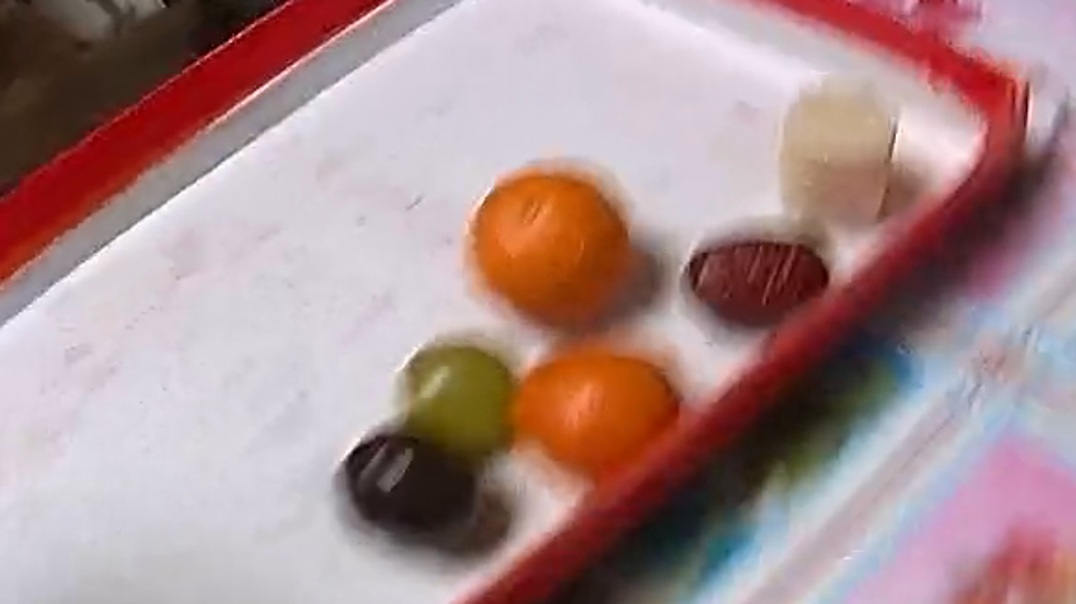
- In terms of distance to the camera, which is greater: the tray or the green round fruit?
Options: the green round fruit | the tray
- the tray
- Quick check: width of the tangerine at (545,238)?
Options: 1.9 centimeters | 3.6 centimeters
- 3.6 centimeters
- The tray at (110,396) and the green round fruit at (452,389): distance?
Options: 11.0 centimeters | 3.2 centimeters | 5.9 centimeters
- 11.0 centimeters
